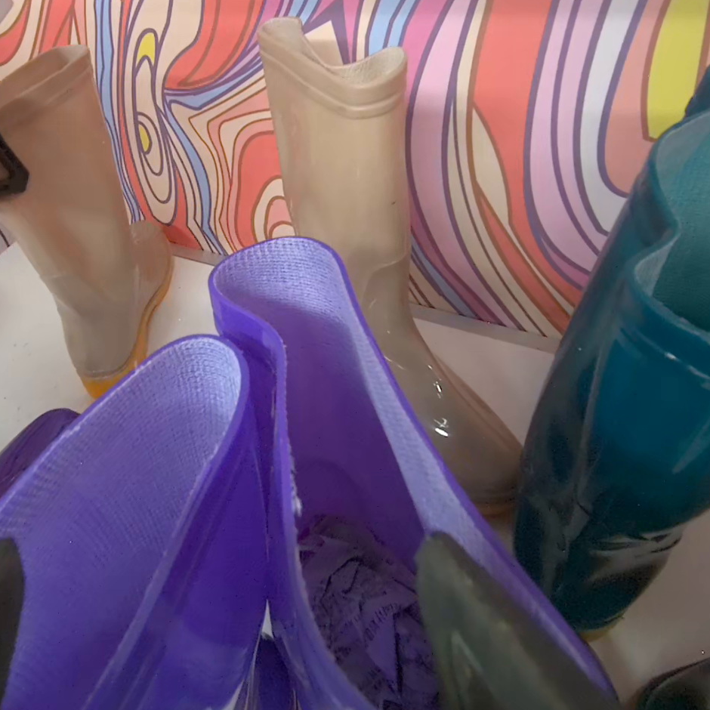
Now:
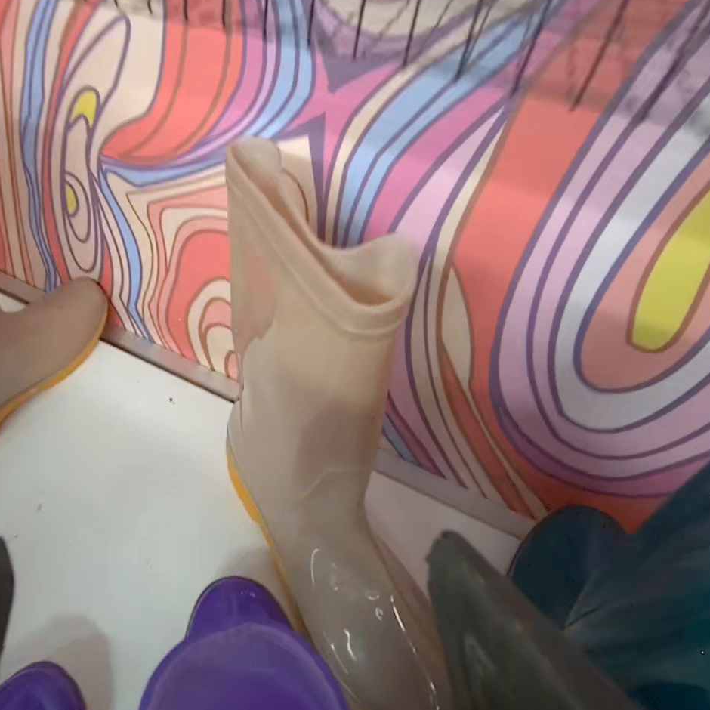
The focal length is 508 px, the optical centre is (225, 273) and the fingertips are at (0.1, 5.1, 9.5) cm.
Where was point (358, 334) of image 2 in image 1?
[363, 111]
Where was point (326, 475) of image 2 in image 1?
[371, 279]
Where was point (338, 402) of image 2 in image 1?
[364, 195]
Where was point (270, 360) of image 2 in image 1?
[310, 190]
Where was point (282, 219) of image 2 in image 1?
[300, 55]
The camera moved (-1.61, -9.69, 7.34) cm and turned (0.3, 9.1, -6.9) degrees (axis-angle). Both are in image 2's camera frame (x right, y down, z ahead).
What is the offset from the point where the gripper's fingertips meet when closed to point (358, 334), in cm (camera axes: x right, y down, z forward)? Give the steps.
Match in image 1: (363, 111)
Lens distortion: small, but non-square pixels can throw off triangulation
Depth by eye: about 21.5 cm
Right of the camera: about 5.7 cm
Down from the camera: about 2.4 cm
From the fingertips = (right, down, depth) - fingertips = (5.7, 2.4, 21.5) - (0.1, 5.1, 9.5) = (5.6, -2.7, 12.0) cm
Is that point where the fingertips would close? no
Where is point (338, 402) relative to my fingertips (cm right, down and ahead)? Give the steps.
Match in image 1: (364, 195)
Lens distortion: small, but non-square pixels can throw off triangulation
Depth by eye: about 25.6 cm
Right of the camera: about 5.7 cm
Down from the camera: about 6.0 cm
From the fingertips = (right, down, depth) - fingertips = (5.7, 6.0, 25.6) - (0.1, 5.1, 9.5) = (5.6, 0.9, 16.1) cm
Is that point where the fingertips would close? no
